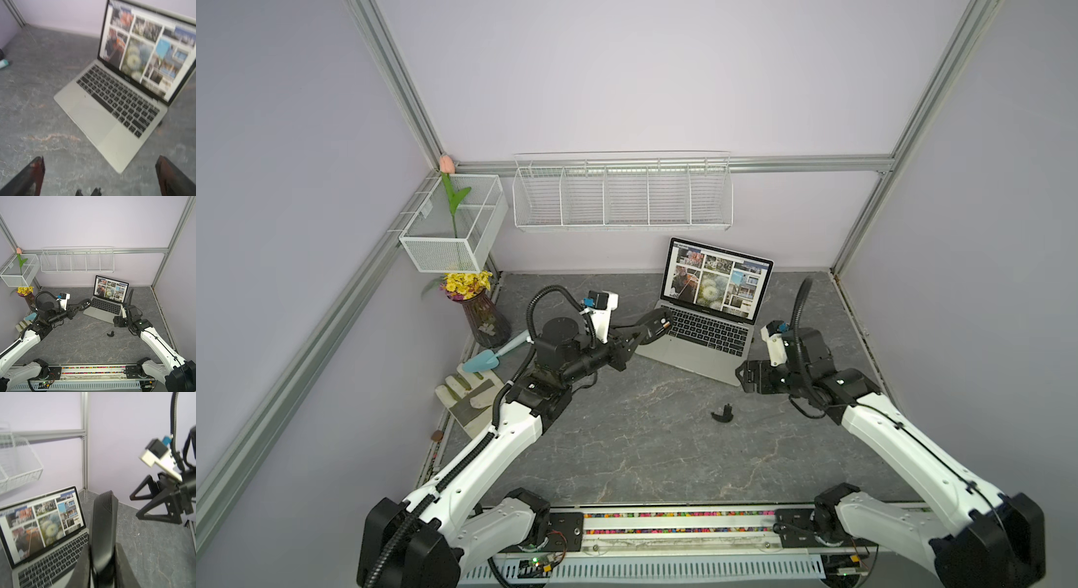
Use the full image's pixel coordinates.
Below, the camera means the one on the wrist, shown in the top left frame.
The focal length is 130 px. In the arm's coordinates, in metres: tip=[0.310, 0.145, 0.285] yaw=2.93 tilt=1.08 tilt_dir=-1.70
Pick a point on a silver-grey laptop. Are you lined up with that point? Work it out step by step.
Silver-grey laptop: at (93, 118)
Going straight down, the gripper lands at: (117, 181)
Error right in the picture ≈ -0.058 m
Error up in the picture ≈ 0.148 m
Picture right, in the arm's axes = (cos(yaw), sin(yaw)) = (cos(2.93), sin(2.93)) = (-0.978, 0.210)
Picture up, in the arm's axes = (-sin(yaw), cos(yaw)) = (-0.210, -0.978)
Move = error right × picture right + error up × picture up = -0.058 × (-0.978, 0.210) + 0.148 × (-0.210, -0.978) = (0.026, -0.157) m
New position = tip + move = (0.310, 0.145) + (0.026, -0.157) = (0.336, -0.012) m
Distance to move = √(0.026² + (-0.157)²) = 0.159 m
Lined up (within 0.02 m)? 0.159 ≥ 0.02, so no
